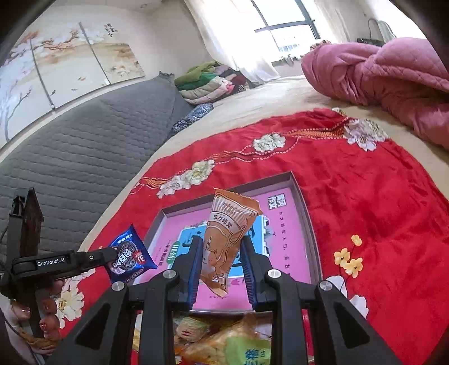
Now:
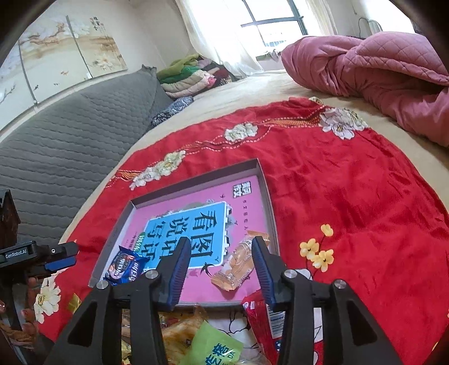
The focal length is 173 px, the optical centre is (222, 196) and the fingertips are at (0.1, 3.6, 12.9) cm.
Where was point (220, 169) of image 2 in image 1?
[256, 181]
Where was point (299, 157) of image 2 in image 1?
[329, 170]
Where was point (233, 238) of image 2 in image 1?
[272, 248]
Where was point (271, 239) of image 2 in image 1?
[308, 249]
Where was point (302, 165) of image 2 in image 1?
[332, 177]
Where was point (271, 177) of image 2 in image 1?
[304, 190]
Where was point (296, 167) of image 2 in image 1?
[326, 179]
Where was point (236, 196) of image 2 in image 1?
[272, 207]
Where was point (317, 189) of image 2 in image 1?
[347, 202]
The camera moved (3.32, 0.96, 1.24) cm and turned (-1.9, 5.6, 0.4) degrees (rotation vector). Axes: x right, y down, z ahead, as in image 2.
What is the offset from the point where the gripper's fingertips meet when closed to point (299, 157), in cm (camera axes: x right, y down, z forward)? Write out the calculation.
Match in image 1: (329, 170)
Lens distortion: too large to triangulate
Depth ≈ 26.8 cm
Right of the camera ≈ 13.2 cm
Down from the camera ≈ -6.6 cm
Offset = (right, down, depth) - fingertips = (13.2, -6.6, 26.8) - (0.1, 3.6, 12.9) = (13.1, -10.2, 13.9) cm
Between the fingers? no
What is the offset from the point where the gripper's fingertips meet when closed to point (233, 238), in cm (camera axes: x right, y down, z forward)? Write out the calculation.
Match in image 1: (272, 248)
Lens distortion: too large to triangulate
Depth ≈ 21.9 cm
Right of the camera = (x - centre x) * depth / focal length = (233 - 222) * 21.9 / 173 = 1.4 cm
Down from the camera = (y - centre y) * depth / focal length = (238 - 196) * 21.9 / 173 = 5.3 cm
Offset = (right, down, depth) - fingertips = (1.4, 5.3, 21.9) - (0.1, 3.6, 12.9) = (1.3, 1.7, 9.0) cm
Between the fingers? no
